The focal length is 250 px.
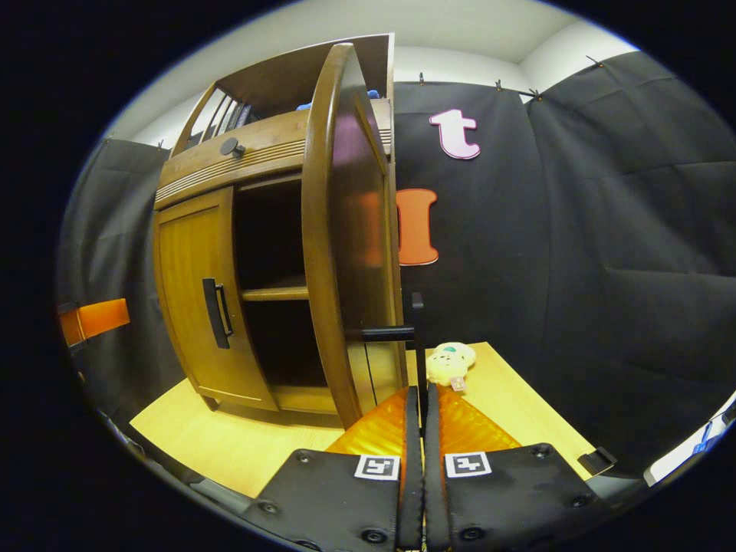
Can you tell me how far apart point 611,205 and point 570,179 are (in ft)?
0.827

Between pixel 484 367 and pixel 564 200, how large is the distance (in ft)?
2.784

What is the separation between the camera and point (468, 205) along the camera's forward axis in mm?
908

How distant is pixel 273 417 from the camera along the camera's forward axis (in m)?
0.548

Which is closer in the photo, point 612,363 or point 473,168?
point 612,363

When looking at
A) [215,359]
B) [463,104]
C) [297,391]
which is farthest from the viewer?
[463,104]

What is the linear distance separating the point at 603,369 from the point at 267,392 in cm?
105.7

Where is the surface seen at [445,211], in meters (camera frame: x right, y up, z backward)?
(0.308, 0.303, -0.927)

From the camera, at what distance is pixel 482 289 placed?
952 millimetres

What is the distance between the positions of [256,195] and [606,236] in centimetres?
105.9

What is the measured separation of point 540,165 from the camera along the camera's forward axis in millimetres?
814

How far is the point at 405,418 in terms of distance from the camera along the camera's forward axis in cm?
9.4

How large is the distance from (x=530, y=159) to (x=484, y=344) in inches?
39.40

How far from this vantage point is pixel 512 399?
0.505 metres

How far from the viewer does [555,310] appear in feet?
2.662

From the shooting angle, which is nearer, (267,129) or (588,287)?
(267,129)

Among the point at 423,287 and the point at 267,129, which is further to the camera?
the point at 423,287

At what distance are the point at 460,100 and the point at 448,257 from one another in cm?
90.0

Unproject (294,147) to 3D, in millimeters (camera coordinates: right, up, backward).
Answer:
(-141, 251, -362)

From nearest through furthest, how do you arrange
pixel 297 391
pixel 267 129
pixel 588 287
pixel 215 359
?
1. pixel 267 129
2. pixel 215 359
3. pixel 297 391
4. pixel 588 287

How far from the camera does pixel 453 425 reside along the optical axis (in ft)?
0.273

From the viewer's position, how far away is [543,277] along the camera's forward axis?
880 millimetres

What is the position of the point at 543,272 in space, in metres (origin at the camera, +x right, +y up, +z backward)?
(0.768, 0.022, -0.876)
